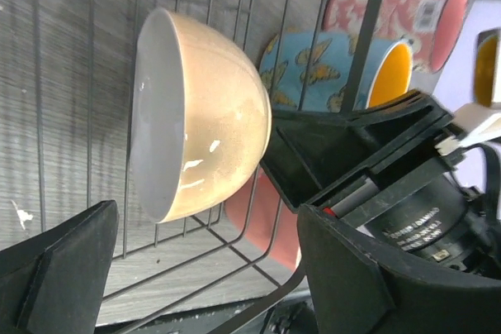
In the camera view, which side of the blue mug, right or left, faces away from the gripper? Return JSON.
Answer:
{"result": "right"}
If this photo were mirrored left to right, would the blue mug end up on the right half? Return JSON.
Answer:
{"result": "no"}
